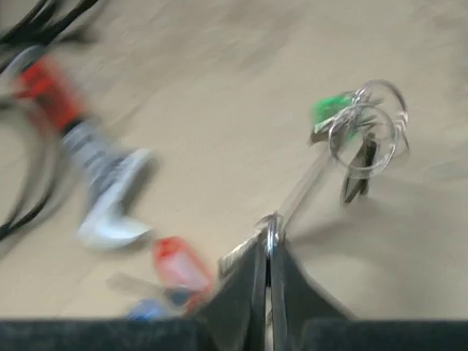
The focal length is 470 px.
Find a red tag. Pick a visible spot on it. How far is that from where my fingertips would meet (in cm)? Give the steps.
Where the fingertips would meet: at (269, 254), depth ≈ 14.8 cm
Red tag: at (180, 266), depth ≈ 29.3 cm
Ahead = object depth − fingertip depth = 29.3 − 14.8 = 14.5 cm
Right of the fingertips ≈ -5.8 cm
Down from the fingertips ≈ 3.4 cm
Distance = √(ahead² + right² + down²) = √(14.5² + (-5.8)² + 3.4²) = 16.0 cm
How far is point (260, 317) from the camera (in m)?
0.095
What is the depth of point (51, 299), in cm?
30.6
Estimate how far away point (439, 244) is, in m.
0.259
